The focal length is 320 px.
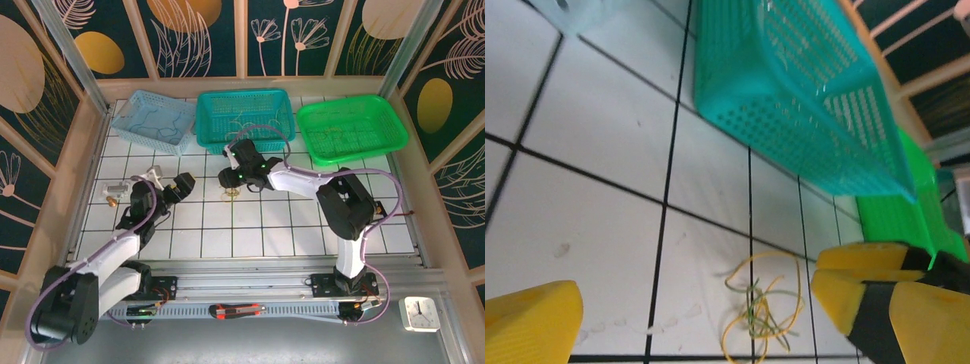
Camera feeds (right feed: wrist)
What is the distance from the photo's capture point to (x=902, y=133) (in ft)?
1.848

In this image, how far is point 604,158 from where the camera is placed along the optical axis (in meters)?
0.207

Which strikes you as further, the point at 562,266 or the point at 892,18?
the point at 892,18

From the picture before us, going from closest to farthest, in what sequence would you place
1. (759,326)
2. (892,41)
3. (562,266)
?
(562,266) → (759,326) → (892,41)

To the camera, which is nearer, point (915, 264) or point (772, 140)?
point (915, 264)

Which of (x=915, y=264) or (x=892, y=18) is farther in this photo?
(x=892, y=18)

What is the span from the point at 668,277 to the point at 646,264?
0.019 meters

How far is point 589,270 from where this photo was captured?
0.177 m

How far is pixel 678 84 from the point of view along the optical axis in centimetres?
28.9

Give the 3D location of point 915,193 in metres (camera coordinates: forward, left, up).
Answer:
(0.410, -0.249, -0.015)

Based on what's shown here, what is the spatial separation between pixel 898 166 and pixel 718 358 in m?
0.363

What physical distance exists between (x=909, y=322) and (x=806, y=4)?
434 mm

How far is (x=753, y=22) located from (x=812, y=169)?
205mm

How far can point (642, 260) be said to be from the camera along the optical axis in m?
0.204

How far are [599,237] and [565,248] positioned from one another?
0.069 ft

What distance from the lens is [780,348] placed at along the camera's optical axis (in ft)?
0.906

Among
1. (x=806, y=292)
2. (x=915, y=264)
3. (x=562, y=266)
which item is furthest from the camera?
(x=806, y=292)

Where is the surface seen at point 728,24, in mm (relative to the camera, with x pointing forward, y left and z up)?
(263, -1, 132)

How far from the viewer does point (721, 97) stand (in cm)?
26.3

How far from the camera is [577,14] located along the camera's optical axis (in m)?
0.196

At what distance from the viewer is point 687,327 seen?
0.698 feet

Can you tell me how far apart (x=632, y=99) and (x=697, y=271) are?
0.140 m

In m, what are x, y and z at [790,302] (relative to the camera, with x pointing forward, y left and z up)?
(0.309, -0.062, -0.120)
